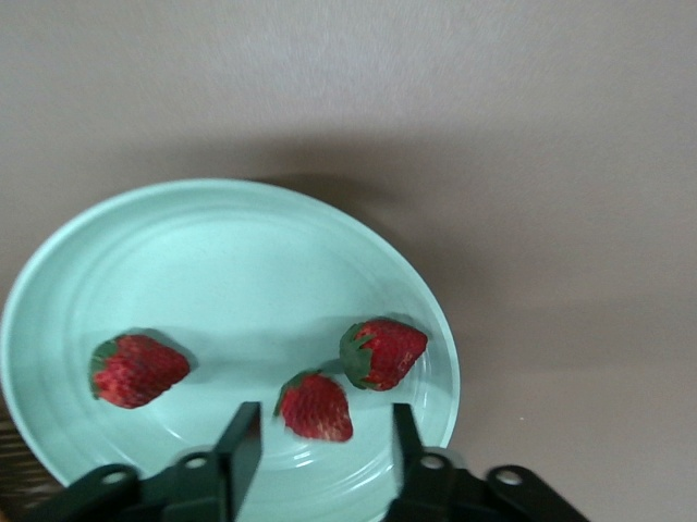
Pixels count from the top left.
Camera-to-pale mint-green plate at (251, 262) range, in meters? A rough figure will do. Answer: 0.19
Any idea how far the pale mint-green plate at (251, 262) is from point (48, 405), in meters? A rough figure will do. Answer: 0.12
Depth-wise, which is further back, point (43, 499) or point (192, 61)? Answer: point (43, 499)
